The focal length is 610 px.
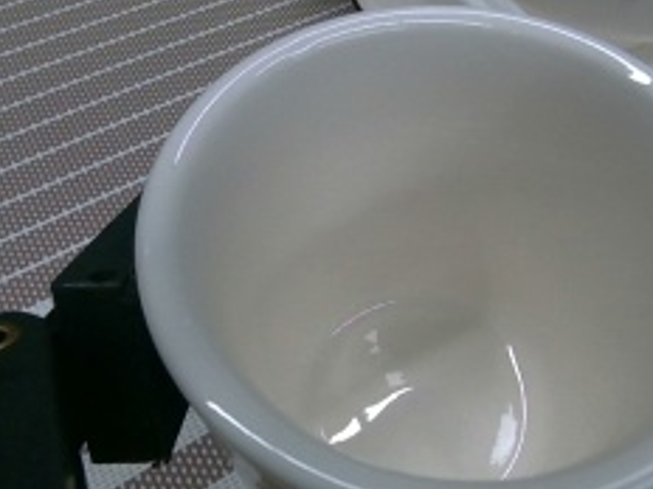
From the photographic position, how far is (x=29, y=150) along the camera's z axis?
201 millimetres

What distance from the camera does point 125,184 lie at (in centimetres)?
19.3

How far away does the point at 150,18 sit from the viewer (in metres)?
0.232

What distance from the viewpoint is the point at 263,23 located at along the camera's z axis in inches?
9.01

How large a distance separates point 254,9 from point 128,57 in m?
0.050

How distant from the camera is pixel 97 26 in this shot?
0.230 m

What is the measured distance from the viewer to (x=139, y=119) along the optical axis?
0.676 feet

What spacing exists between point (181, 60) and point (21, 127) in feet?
0.186

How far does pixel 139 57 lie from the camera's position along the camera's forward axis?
221mm

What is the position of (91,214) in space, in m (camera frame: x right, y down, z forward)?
(-0.069, -0.009, 0.188)

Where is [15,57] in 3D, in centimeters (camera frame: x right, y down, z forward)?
(-10.8, -6.6, 22.2)

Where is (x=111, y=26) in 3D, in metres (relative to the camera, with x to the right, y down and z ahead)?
(-0.078, -0.080, 0.230)

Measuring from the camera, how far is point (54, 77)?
0.711 feet

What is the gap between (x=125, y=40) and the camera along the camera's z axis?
22.5 cm
